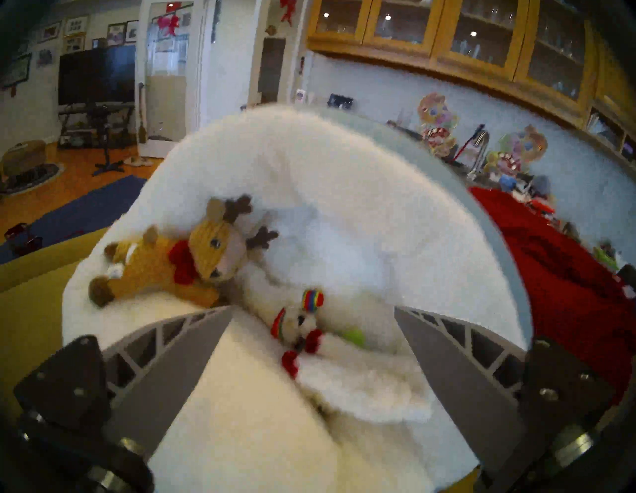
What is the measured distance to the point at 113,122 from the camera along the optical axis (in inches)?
115.47

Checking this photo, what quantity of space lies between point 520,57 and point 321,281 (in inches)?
58.69

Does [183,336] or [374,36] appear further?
[374,36]

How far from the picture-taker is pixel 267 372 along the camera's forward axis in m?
0.228

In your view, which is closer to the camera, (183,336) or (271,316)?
(183,336)

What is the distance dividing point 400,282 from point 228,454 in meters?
0.213

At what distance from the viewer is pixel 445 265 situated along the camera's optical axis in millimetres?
182

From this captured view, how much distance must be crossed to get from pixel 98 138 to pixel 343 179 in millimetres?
4490

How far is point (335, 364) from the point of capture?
0.241 metres

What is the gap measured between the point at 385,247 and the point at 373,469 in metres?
0.207

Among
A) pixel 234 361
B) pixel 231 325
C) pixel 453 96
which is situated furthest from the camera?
pixel 453 96

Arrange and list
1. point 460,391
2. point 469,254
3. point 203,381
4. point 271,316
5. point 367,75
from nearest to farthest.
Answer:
point 460,391, point 469,254, point 203,381, point 271,316, point 367,75

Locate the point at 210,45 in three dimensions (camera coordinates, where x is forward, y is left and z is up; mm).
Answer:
(2401, 1195, 2293)

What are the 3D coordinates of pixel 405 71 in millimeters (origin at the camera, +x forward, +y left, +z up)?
(1452, -609, 1145)

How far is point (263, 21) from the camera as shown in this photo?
3.896ft

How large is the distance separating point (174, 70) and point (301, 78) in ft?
6.036

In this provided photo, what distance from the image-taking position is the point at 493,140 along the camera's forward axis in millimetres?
1336

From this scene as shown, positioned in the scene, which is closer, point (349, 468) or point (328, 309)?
point (349, 468)

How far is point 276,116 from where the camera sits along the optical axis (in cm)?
21.3

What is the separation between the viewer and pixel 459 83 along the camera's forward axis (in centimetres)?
123.8

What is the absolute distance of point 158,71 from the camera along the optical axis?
251.4 cm

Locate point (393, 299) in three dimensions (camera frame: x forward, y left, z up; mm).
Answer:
(339, -113, -79)

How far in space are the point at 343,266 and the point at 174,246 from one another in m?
0.214
